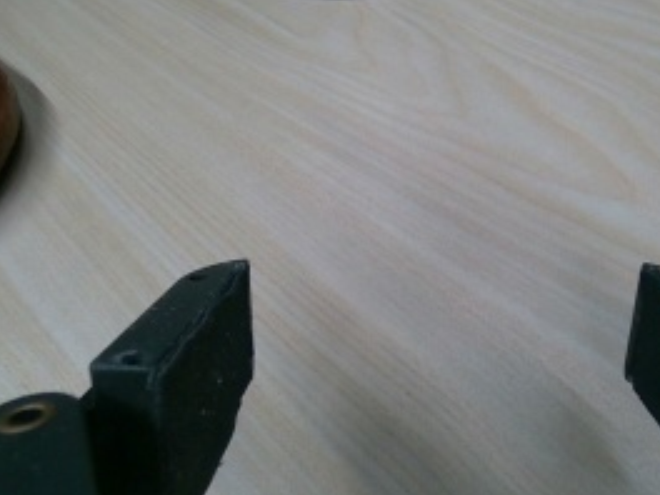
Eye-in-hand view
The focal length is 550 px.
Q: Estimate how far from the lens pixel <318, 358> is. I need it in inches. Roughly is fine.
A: 5
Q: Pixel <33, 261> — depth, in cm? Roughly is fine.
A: 17
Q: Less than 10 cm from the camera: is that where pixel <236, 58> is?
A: no
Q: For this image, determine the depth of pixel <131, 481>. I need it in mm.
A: 66
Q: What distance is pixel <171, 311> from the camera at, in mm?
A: 75
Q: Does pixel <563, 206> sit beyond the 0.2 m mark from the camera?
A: no
